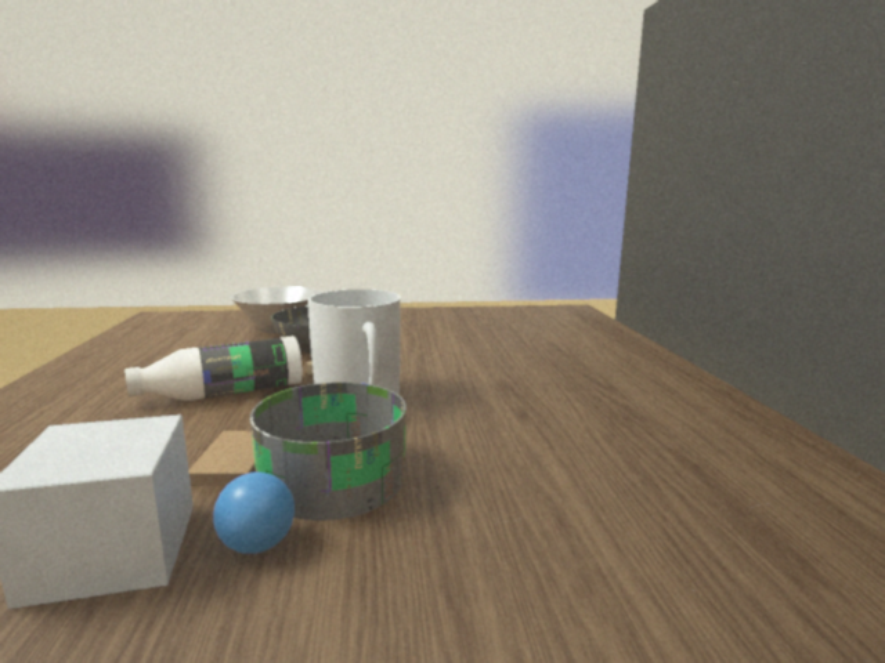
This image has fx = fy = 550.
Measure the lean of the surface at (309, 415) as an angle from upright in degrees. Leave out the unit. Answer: 2
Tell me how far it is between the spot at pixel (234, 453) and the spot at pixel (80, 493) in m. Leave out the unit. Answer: 0.163
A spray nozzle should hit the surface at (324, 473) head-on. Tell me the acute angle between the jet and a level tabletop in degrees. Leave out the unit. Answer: 1
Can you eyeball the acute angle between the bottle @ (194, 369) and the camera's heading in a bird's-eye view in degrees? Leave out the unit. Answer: 62
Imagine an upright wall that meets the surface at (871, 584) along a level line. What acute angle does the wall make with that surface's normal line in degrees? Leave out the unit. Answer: 0
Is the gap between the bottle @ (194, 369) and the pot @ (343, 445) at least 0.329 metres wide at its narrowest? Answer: no
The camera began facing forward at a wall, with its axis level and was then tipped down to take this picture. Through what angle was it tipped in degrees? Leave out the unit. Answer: 15
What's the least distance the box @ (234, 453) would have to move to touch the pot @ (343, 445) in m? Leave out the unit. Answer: 0.006
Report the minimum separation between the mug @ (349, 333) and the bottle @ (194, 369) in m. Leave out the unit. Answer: 0.022
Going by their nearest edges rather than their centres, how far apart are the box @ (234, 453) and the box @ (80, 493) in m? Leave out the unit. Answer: 0.029
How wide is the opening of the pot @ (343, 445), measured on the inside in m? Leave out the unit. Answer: 0.117
